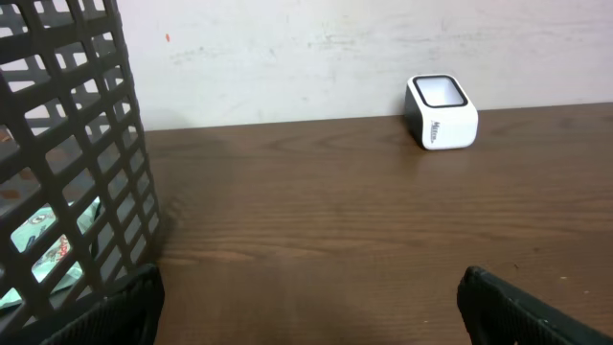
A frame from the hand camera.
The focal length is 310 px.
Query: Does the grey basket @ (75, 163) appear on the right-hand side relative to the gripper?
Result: nope
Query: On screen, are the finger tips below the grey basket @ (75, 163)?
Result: yep
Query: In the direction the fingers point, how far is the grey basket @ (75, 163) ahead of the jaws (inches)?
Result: 3.9 inches
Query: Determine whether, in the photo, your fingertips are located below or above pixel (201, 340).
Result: above
